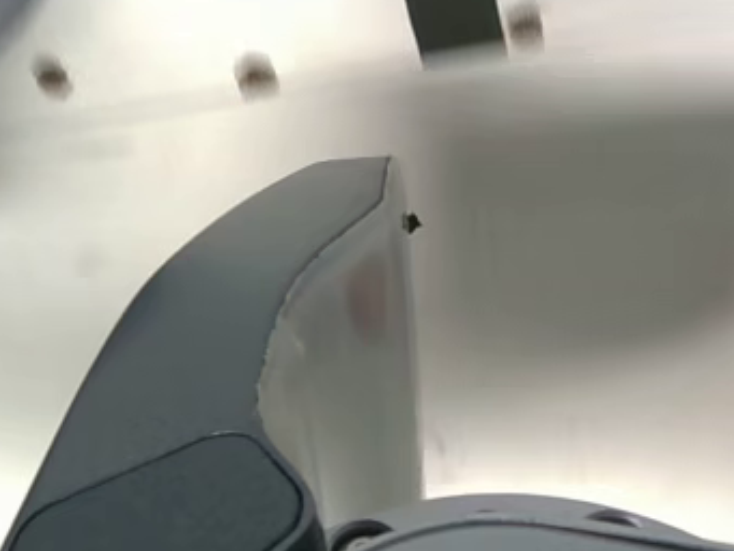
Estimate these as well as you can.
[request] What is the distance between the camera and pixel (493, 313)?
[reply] 24.5 cm.
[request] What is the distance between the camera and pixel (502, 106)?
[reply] 20.2 cm.
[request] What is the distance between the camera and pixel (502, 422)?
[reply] 27.5 cm.
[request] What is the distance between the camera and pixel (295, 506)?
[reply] 7.0 cm.
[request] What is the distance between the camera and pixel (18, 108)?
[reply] 21.4 cm.
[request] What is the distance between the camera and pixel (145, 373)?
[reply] 8.5 cm.
